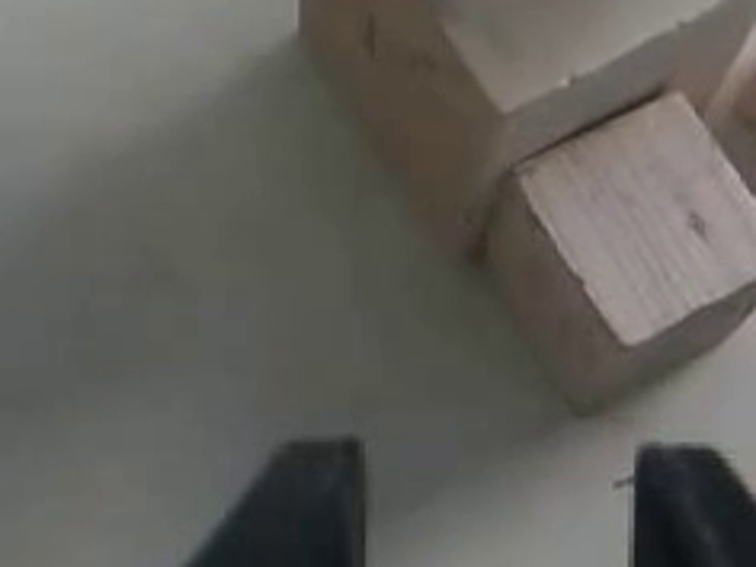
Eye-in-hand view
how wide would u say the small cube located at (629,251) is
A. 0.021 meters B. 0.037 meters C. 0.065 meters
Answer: C. 0.065 meters
